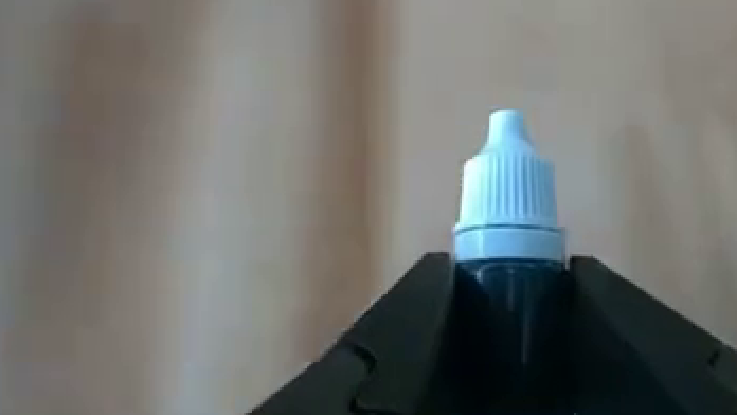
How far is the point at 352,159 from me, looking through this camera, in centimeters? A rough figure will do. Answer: Approximately 15cm
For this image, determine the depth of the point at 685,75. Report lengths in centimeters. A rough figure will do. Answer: Approximately 14cm
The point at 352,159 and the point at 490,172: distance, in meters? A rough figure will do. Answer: Approximately 0.06m
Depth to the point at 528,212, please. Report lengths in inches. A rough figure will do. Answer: Approximately 4in
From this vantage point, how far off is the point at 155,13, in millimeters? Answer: Approximately 180mm
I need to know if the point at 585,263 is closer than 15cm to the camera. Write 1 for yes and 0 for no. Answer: 1
